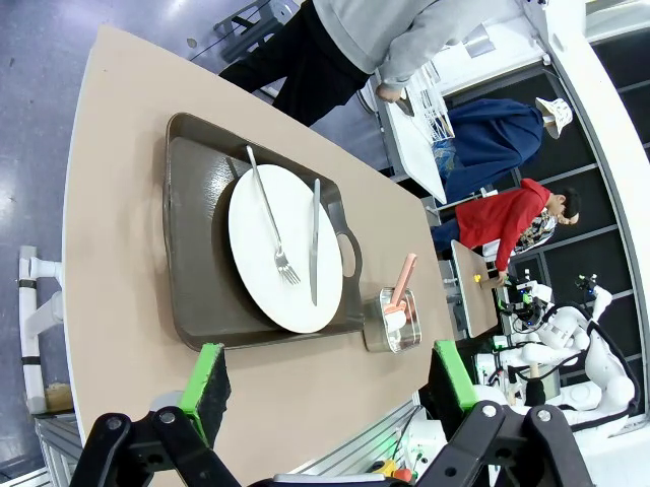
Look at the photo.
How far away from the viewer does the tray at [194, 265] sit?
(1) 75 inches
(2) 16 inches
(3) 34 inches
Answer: (2) 16 inches
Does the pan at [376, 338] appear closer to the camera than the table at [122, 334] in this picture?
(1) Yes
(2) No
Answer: (2) No
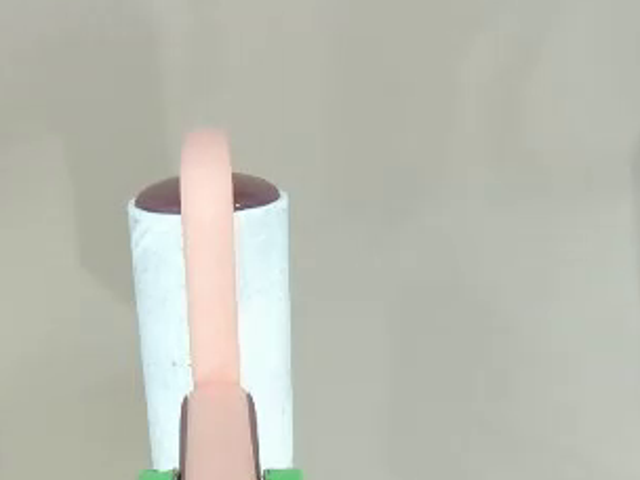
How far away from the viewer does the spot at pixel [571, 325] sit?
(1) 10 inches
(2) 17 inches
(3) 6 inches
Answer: (2) 17 inches
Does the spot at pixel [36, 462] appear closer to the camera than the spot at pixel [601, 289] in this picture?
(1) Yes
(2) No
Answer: (1) Yes
